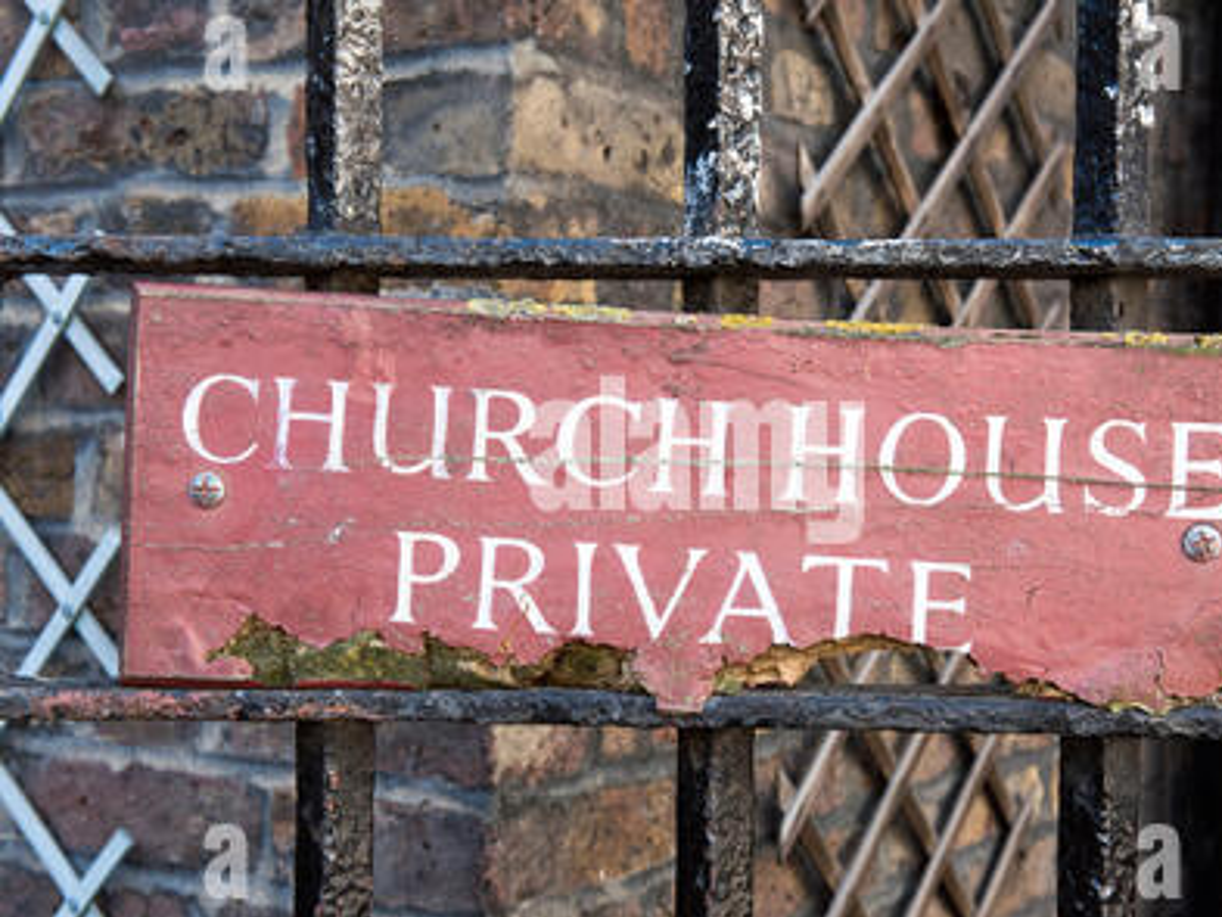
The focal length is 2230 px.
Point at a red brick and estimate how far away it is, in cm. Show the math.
Location: (138, 809)
Opposite edges: (23, 784), (259, 825)
Apparent size = √((259 - 23)² + (825 - 784)²) = 240 px
Actual size ≈ 17.9 cm
Distance = focal length · actual size / apparent size = 2230 · 17.9 / 240 = 166.3 cm
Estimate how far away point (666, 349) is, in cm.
108.6
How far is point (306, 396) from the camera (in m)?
1.09
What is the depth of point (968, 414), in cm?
108.5
